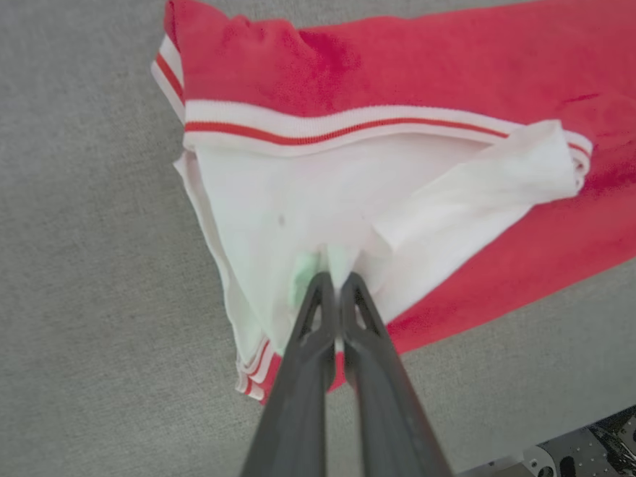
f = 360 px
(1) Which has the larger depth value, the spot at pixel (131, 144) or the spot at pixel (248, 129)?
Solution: The spot at pixel (131, 144).
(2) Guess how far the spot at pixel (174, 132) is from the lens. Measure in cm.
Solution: 17.4cm.
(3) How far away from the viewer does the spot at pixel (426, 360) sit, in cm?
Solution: 19.5cm.
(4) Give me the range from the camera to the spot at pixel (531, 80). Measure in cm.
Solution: 15.6cm.
